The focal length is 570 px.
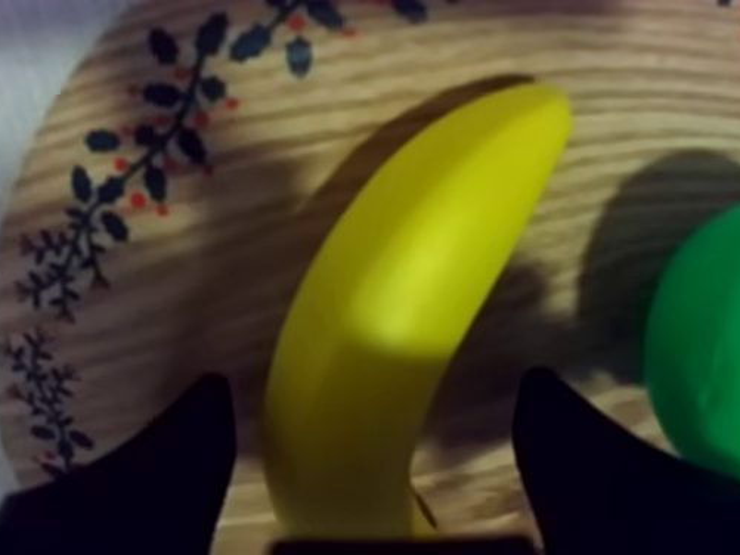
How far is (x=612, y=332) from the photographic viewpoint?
147mm

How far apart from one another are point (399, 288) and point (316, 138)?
1.53 inches

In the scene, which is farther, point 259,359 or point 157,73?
point 259,359

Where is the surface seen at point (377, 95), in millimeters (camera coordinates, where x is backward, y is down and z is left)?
(-112, -37, -2)

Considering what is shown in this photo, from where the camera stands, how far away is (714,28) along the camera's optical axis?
0.360 ft

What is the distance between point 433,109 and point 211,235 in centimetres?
5.4

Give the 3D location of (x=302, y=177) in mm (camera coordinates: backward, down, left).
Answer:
(-118, -21, 14)

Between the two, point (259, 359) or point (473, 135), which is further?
point (259, 359)

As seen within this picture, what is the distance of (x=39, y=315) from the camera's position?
0.12 m

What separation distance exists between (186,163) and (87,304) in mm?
43

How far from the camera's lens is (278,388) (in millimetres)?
110

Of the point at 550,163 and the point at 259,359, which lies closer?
the point at 550,163

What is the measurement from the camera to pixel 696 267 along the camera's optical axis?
0.11 m

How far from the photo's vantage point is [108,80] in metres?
0.10

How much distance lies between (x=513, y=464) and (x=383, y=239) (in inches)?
3.84

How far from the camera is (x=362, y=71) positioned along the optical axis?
0.11m

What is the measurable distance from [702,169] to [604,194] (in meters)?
0.03

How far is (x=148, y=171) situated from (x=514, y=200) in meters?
0.07

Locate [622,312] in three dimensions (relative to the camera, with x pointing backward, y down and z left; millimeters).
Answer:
(-144, 9, -68)

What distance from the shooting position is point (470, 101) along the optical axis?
115mm

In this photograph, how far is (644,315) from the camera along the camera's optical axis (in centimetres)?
14.5
